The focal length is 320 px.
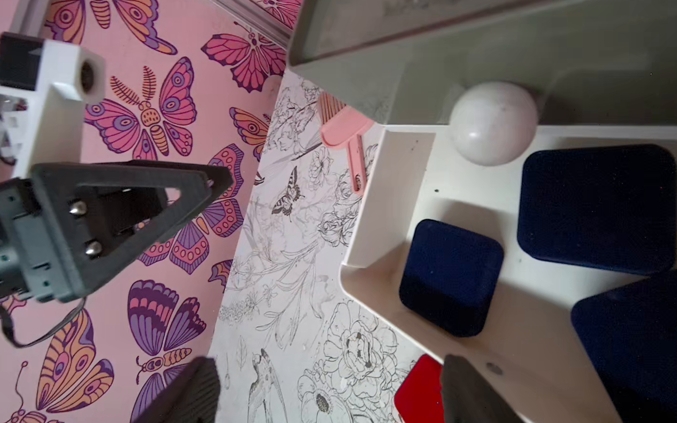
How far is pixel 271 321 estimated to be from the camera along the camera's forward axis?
1.674 feet

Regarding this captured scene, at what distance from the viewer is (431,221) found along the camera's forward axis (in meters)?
0.222

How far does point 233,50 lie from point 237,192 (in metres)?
0.282

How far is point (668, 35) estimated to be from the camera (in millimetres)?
73

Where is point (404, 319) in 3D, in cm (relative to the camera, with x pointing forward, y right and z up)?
(20.6, 4.0, -6.1)

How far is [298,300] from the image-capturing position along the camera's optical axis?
0.470 metres

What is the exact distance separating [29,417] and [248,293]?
405 millimetres

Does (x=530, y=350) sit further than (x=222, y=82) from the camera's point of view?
No

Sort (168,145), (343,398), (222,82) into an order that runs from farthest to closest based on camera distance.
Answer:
(222,82) > (168,145) > (343,398)

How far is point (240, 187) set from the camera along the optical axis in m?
0.715

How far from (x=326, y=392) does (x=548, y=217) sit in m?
0.323

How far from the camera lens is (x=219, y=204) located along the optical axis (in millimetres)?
691

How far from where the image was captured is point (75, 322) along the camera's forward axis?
0.562m

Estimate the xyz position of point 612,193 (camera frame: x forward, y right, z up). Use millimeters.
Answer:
(157, 128, 8)

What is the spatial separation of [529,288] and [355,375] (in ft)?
0.776

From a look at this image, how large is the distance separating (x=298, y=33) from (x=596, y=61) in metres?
0.132

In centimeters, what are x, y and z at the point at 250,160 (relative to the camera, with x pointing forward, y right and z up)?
(72.2, -20.1, 10.8)

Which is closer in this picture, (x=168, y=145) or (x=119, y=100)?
(x=119, y=100)

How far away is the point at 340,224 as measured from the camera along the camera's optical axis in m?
0.437

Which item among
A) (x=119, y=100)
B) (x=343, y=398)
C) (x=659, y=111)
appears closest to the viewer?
(x=659, y=111)

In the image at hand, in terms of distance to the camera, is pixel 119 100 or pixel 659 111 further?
pixel 119 100

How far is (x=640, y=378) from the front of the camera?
0.138m

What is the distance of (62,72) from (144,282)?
1.720ft
